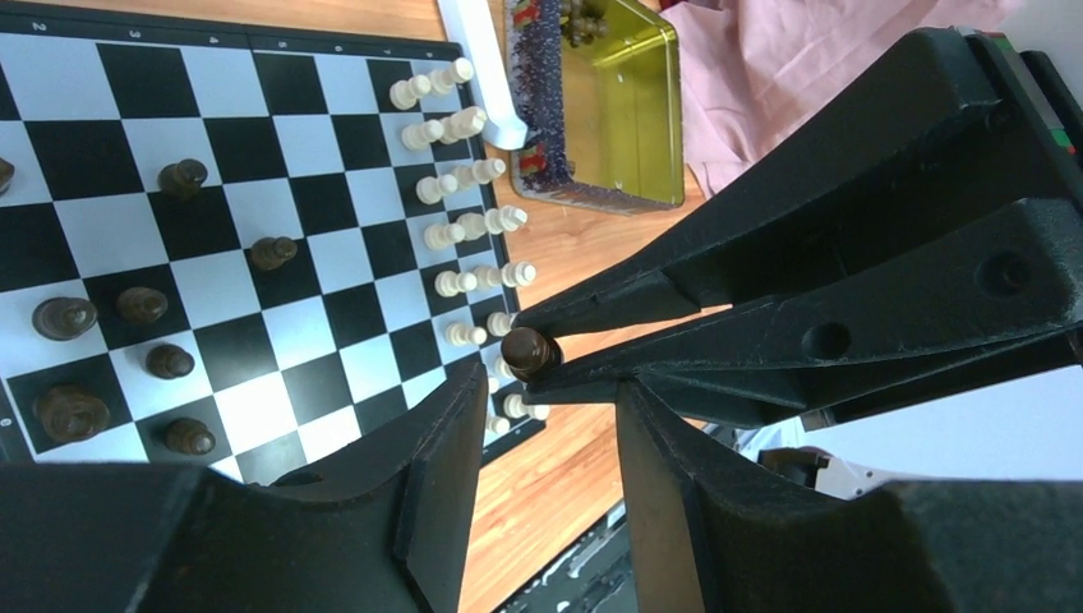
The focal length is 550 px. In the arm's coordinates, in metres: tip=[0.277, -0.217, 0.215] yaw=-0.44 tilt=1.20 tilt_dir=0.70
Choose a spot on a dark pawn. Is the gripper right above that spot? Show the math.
Dark pawn: pixel (65, 316)
Going straight down, the gripper lands at: (548, 380)
Offset right in the picture ≈ -0.088 m
Offset up in the picture ≈ 0.020 m
Picture right, in the arm's axes = (cos(yaw), sin(yaw)) = (cos(-0.44), sin(-0.44)) = (0.905, -0.426)
Picture up, in the arm's axes = (-sin(yaw), cos(yaw)) = (0.426, 0.905)
Move = offset right × picture right + offset up × picture up = -0.088 × (0.905, -0.426) + 0.020 × (0.426, 0.905) = (-0.071, 0.056) m
Goal = tip + move = (0.277, -0.217) + (-0.071, 0.056) = (0.206, -0.161) m
Length of the move = √((-0.071)² + 0.056²) = 0.090 m
Lined up (within 0.02 m)? 0.090 ≥ 0.02, so no
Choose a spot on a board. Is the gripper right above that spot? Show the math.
Board: pixel (137, 92)
Going straight down, the gripper lands at: (548, 380)
Offset right in the picture ≈ -0.074 m
Offset up in the picture ≈ 0.122 m
Picture right, in the arm's axes = (cos(yaw), sin(yaw)) = (cos(-0.44), sin(-0.44)) = (0.905, -0.426)
Picture up, in the arm's axes = (-sin(yaw), cos(yaw)) = (0.426, 0.905)
Move = offset right × picture right + offset up × picture up = -0.074 × (0.905, -0.426) + 0.122 × (0.426, 0.905) = (-0.015, 0.142) m
Goal = tip + move = (0.277, -0.217) + (-0.015, 0.142) = (0.262, -0.075) m
Length of the move = √((-0.015)² + 0.142²) = 0.143 m
Lined up (within 0.02 m)? 0.143 ≥ 0.02, so no
